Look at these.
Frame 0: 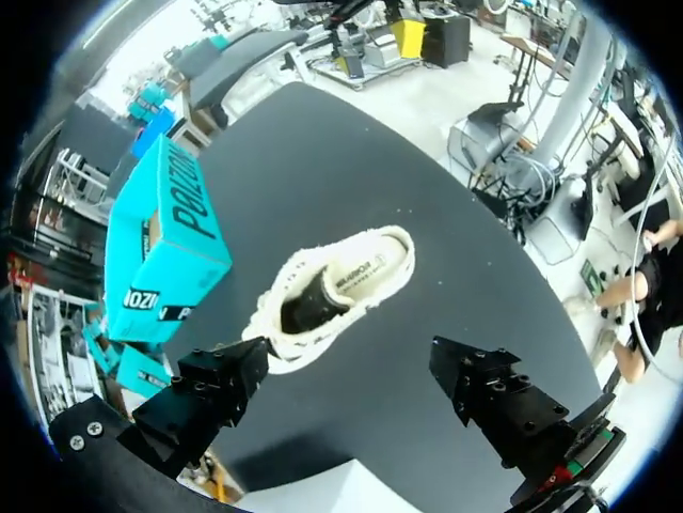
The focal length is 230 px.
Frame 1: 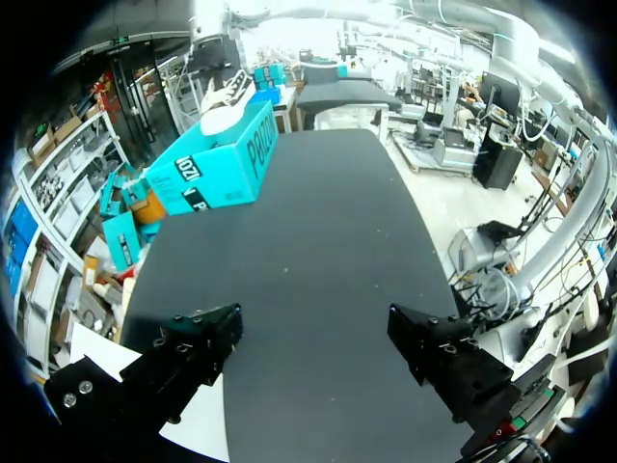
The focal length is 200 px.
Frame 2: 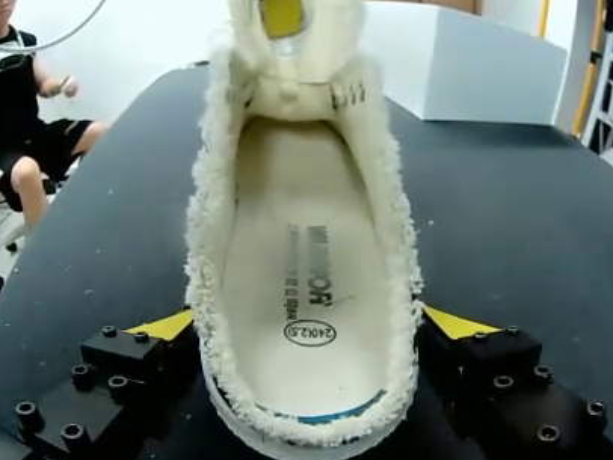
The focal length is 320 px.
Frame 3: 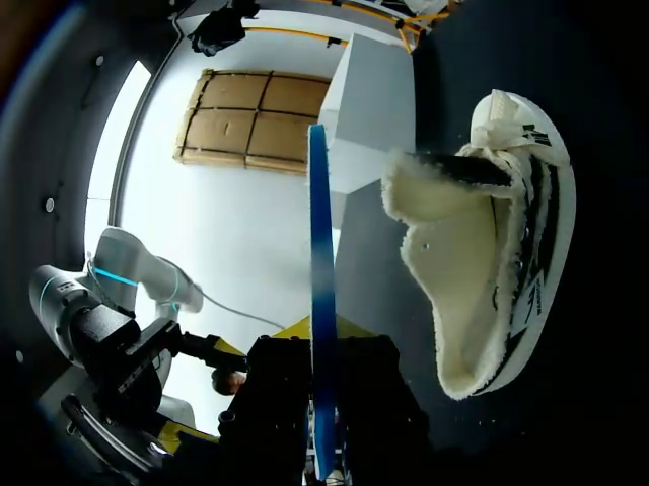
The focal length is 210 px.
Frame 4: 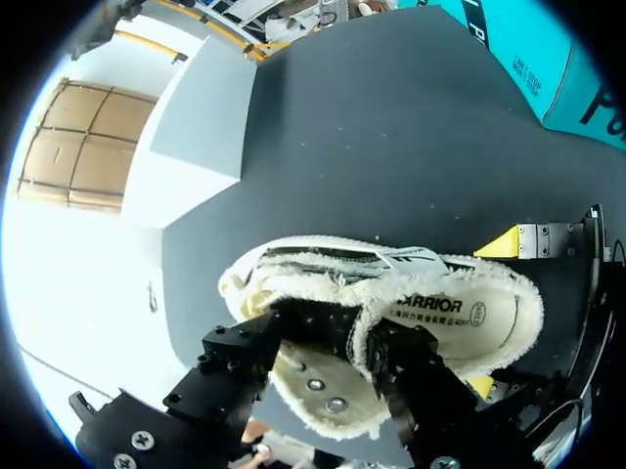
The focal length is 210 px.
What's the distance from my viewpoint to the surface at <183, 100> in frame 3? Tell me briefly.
About 47.6 inches.
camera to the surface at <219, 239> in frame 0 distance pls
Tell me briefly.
It's 14.5 inches away.
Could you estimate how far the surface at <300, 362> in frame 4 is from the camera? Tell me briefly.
It's roughly 4.2 inches from the lens.
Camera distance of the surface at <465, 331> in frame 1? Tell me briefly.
2.4 inches or so.
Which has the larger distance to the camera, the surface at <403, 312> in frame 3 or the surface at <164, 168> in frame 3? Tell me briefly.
The surface at <164, 168> in frame 3 is more distant.
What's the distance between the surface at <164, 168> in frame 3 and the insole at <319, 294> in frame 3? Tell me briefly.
That's roughly 71.1 inches.
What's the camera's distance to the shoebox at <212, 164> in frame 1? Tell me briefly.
Around 14.9 inches.
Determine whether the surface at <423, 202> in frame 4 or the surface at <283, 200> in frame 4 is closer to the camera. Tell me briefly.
the surface at <423, 202> in frame 4
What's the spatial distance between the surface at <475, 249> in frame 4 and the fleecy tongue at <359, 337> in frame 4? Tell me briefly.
It's about 4.5 inches.
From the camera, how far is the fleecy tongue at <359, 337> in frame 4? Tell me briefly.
Roughly 3.4 inches from the viewpoint.
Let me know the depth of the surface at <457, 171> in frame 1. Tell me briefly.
Its depth is about 64.5 inches.
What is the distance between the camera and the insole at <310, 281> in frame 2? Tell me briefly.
Around 4.8 inches.
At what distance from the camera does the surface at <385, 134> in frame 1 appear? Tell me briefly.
That's 50.0 inches.
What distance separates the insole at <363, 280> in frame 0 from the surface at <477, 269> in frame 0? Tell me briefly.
Straight line: 6.1 inches.
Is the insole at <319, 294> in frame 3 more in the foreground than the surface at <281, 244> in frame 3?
Yes.
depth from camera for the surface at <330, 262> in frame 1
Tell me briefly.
13.8 inches or so.
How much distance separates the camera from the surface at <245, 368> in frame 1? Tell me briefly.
Close to 9.6 inches.
